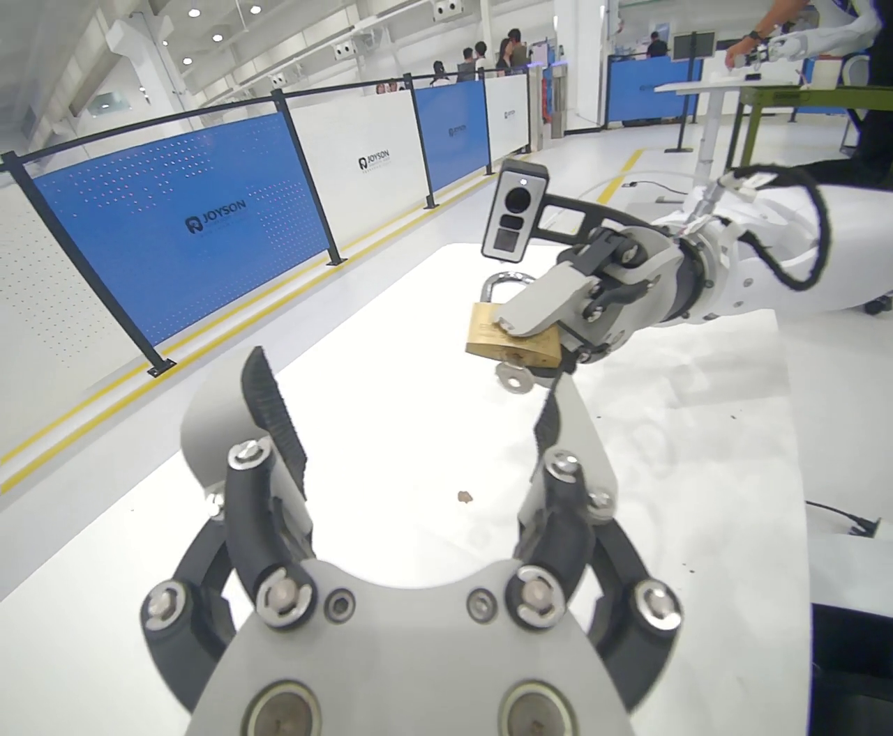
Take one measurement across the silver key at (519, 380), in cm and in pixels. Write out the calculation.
Actual size ≈ 1.9 cm
Endpoints: (495, 374), (534, 385)
Apparent size = √((534 - 495)² + (385 - 374)²) = 41 px
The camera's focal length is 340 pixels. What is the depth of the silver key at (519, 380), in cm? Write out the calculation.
Distance = focal length · actual size / apparent size = 340 · 1.9 / 41 = 15.8 cm
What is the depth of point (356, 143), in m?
2.51
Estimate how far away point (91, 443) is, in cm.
146.6
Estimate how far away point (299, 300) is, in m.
2.22
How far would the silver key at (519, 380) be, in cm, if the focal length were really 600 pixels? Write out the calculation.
Distance = focal length · actual size / apparent size = 600 · 1.9 / 41 = 27.8 cm
